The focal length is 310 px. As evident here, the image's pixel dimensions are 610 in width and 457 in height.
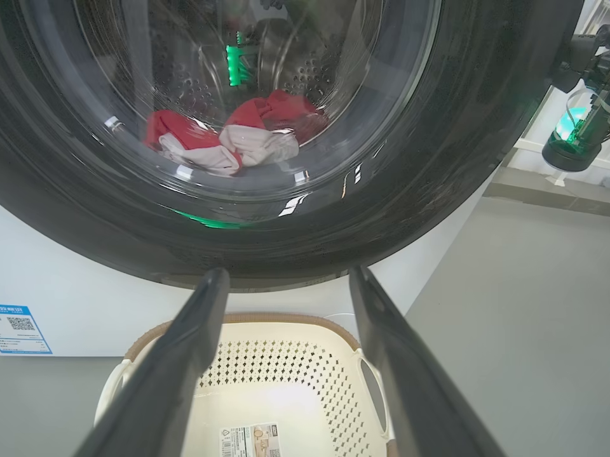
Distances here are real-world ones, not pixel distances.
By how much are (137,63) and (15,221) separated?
20.0 cm

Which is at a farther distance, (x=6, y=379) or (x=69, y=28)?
(x=6, y=379)

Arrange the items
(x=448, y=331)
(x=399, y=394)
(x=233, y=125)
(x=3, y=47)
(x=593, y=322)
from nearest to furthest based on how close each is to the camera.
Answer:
(x=399, y=394) < (x=3, y=47) < (x=233, y=125) < (x=448, y=331) < (x=593, y=322)

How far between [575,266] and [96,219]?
4.556 feet

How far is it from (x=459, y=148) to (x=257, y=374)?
41.6 cm

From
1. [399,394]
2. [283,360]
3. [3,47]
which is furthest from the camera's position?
[283,360]

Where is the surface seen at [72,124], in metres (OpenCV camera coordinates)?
(-0.193, -0.087, 0.251)

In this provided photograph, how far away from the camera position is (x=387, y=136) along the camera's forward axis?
305 millimetres

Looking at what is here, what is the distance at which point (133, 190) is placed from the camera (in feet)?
0.934

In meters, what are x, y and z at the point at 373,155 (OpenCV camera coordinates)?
(0.069, -0.073, 0.313)

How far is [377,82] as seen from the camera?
12.25 inches

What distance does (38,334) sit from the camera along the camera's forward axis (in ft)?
1.280

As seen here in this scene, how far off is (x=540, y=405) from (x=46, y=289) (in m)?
0.841

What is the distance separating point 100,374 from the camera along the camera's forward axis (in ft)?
1.468

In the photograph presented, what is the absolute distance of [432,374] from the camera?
0.063 meters

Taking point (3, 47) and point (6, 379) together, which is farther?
point (6, 379)

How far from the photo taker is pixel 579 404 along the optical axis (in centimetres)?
59.1

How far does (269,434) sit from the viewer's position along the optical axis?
0.427 meters

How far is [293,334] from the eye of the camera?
44.3 centimetres

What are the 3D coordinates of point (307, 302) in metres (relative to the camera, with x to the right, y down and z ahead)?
(0.004, 0.107, 0.439)

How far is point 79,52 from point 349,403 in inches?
19.42

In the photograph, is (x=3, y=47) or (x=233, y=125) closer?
(x=3, y=47)

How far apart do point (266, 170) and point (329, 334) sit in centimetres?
24.6
